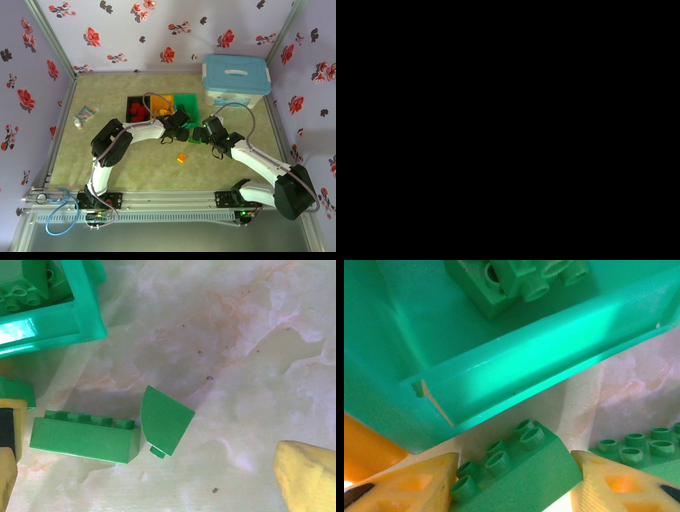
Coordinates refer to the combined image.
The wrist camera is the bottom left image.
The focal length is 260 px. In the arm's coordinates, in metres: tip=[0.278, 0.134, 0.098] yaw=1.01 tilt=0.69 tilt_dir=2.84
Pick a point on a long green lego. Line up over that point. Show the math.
Long green lego: pixel (84, 439)
Where the gripper would land: (165, 442)
Error right in the picture ≈ -0.049 m
Error up in the picture ≈ 0.001 m
Picture right, in the arm's axes = (cos(yaw), sin(yaw)) = (cos(1.01), sin(1.01)) = (0.532, 0.847)
Picture up, in the arm's axes = (-sin(yaw), cos(yaw)) = (-0.847, 0.532)
Move = error right × picture right + error up × picture up = -0.049 × (0.532, 0.847) + 0.001 × (-0.847, 0.532) = (-0.027, -0.041) m
Goal = tip + move = (0.278, 0.134) + (-0.027, -0.041) = (0.251, 0.093) m
Distance to move = √((-0.027)² + (-0.041)²) = 0.049 m
Lined up before the move (within 0.02 m)? 0.049 ≥ 0.02, so no
